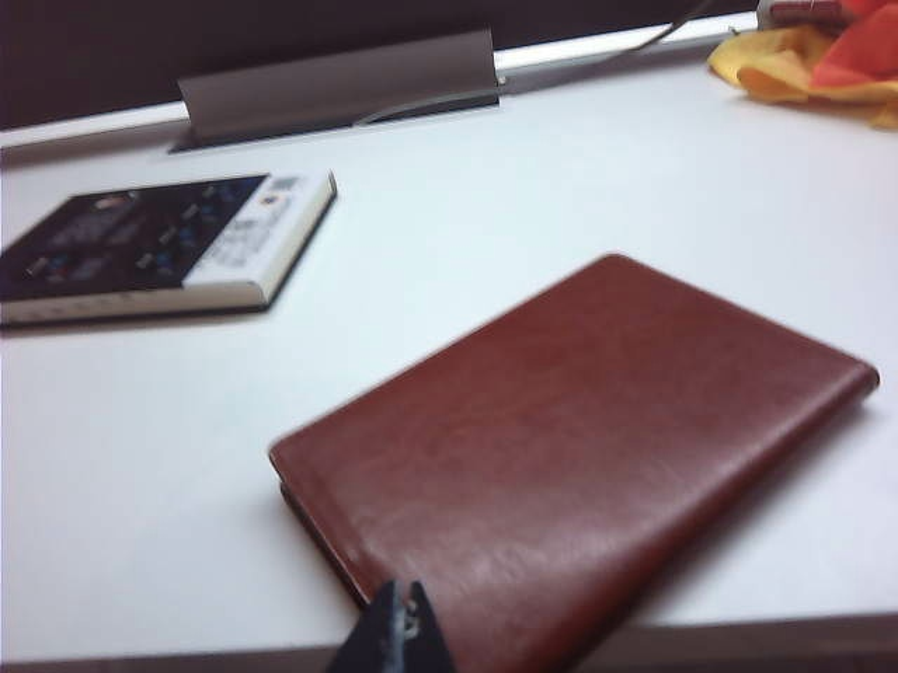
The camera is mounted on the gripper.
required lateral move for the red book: right
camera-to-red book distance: 25.0 cm
